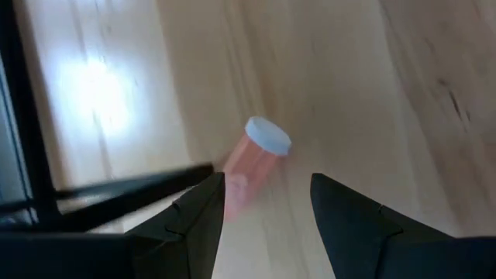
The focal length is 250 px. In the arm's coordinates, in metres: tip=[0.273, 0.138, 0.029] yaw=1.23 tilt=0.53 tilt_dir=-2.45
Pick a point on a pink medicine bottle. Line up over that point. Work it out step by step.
Pink medicine bottle: at (252, 162)
Where the gripper would land: (298, 169)
Offset right in the image ≈ -0.027 m
Offset up in the image ≈ 0.003 m
Image right, in the arm's axes = (cos(yaw), sin(yaw)) = (cos(1.23), sin(1.23)) = (0.334, 0.942)
Image up, in the arm's axes = (-sin(yaw), cos(yaw)) = (-0.942, 0.334)
Move = offset right × image right + offset up × image up = -0.027 × (0.334, 0.942) + 0.003 × (-0.942, 0.334) = (-0.012, -0.024) m
Target = tip + move = (0.273, 0.138) + (-0.012, -0.024) = (0.261, 0.114) m
Distance to move = √((-0.012)² + (-0.024)²) = 0.027 m
Already lined up (within 0.02 m)? 0.027 ≥ 0.02, so no
